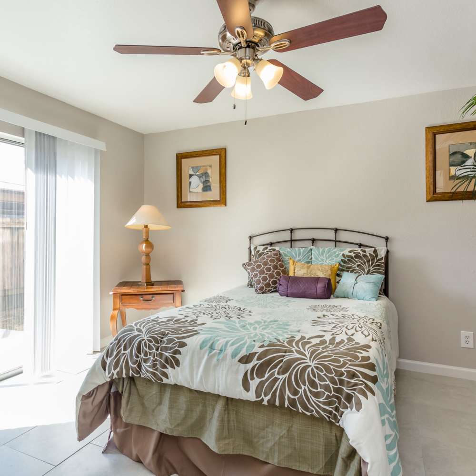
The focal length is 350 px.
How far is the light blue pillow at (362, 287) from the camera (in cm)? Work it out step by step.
Opposite edges: (337, 284), (381, 287)
Physical size ~ 32.8 cm
Size in pixels = sqrt((381 - 337)**2 + (287 - 284)**2) = 44 px
Distance = focal length * physical size / size in pixels = 350 * 32.8 / 44 = 260.9 cm
